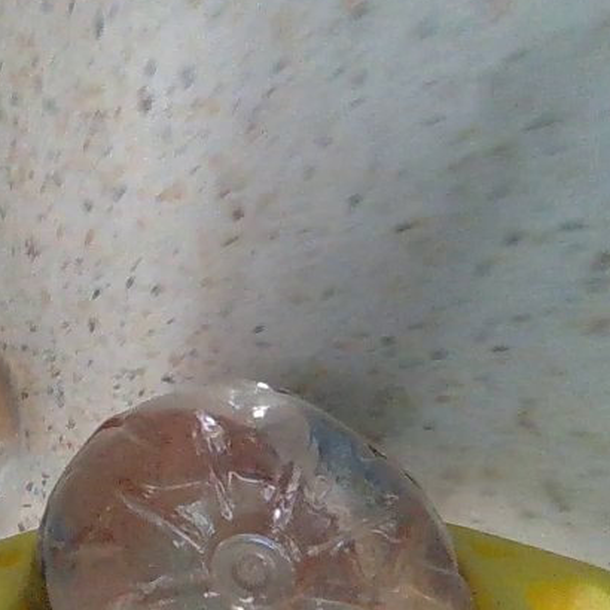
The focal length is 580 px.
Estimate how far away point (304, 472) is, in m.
0.08
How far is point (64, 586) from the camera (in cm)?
7.0
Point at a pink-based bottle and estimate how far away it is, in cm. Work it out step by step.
Position in the image: (234, 548)
Edge pixels: (40, 537), (447, 537)
Span in the image = 447 - 40 = 407 px
True span ≈ 5.3 cm
Depth = focal length × true span / span in the image = 580 × 5.3 / 407 = 7.6 cm
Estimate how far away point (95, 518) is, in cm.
7.4
